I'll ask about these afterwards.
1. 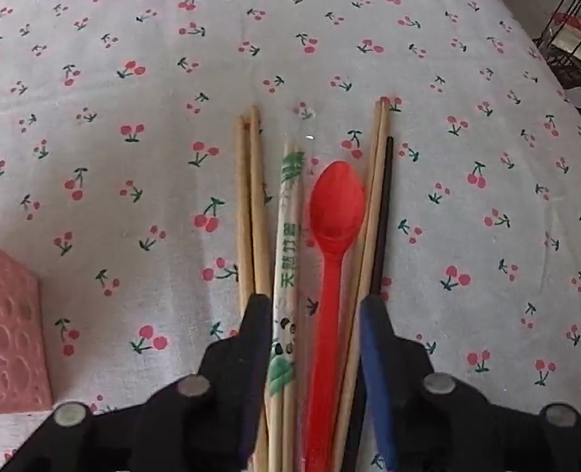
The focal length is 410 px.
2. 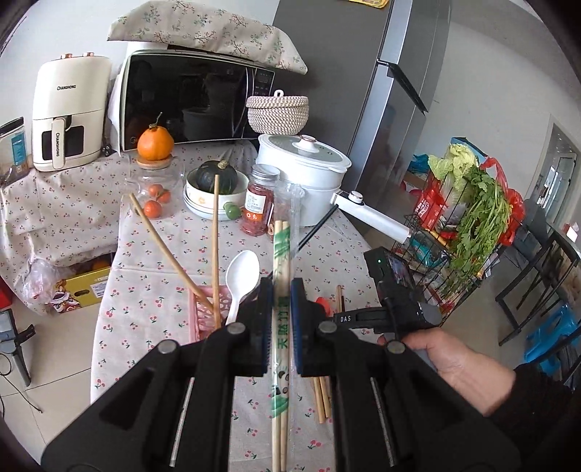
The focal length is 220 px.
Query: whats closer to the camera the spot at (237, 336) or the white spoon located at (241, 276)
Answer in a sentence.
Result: In the depth comparison of the spot at (237, 336) and the white spoon located at (241, 276), the closer one is the spot at (237, 336).
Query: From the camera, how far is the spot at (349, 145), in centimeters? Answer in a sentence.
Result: The distance from the camera to the spot at (349, 145) is 68.6 centimeters.
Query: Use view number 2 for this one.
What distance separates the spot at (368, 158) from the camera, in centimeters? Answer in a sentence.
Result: The range from the camera to the spot at (368, 158) is 66.2 centimeters.
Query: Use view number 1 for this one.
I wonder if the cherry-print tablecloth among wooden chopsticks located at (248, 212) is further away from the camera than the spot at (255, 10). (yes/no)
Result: No
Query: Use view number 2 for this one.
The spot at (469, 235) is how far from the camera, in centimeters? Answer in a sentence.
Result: The camera sees the spot at (469, 235) at a depth of 32.8 centimeters.
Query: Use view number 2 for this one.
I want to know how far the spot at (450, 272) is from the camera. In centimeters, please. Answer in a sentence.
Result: The spot at (450, 272) lies at roughly 44.6 centimeters from the camera.
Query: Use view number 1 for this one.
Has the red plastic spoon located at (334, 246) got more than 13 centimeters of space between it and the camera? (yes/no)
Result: Yes
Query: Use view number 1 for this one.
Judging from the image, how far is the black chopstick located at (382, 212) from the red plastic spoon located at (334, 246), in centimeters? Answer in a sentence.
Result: As the crow flies, the black chopstick located at (382, 212) to the red plastic spoon located at (334, 246) is 3.2 centimeters.
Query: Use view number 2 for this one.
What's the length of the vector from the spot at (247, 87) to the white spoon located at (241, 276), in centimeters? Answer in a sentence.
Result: Going straight from the spot at (247, 87) to the white spoon located at (241, 276) covers 57.2 centimeters.
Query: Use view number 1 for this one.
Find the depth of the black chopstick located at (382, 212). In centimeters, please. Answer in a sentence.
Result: The camera sees the black chopstick located at (382, 212) at a depth of 20.1 centimeters.
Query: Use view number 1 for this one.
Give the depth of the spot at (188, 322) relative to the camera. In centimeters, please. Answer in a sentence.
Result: The distance from the camera to the spot at (188, 322) is 17.5 centimeters.
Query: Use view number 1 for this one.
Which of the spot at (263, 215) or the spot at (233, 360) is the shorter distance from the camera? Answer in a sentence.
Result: Looking at the spot at (263, 215) and the spot at (233, 360), the camera sits closer to the spot at (233, 360).
